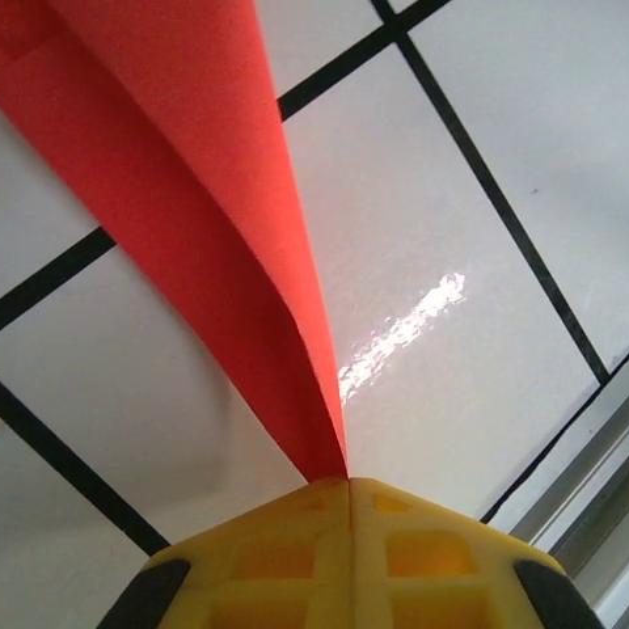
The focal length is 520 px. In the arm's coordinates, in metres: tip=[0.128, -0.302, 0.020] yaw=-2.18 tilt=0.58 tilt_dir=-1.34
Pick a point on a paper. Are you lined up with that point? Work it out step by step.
Paper: pixel (182, 157)
Where the gripper would land: (319, 483)
Gap right in the picture ≈ -0.027 m
Gap up in the picture ≈ 0.062 m
Picture right, in the arm's axes = (cos(yaw), sin(yaw)) = (cos(-2.18), sin(-2.18)) = (-0.572, -0.820)
Picture up, in the arm's axes = (-sin(yaw), cos(yaw)) = (0.820, -0.572)
Move = gap right · picture right + gap up · picture up = -0.027 · (-0.572, -0.820) + 0.062 · (0.820, -0.572) = (0.066, -0.013) m
Target = tip + move = (0.128, -0.302) + (0.066, -0.013) = (0.194, -0.315) m
Distance to move = √(0.066² + (-0.013)²) = 0.067 m
Lined up (within 0.02 m)? 0.067 ≥ 0.02, so no
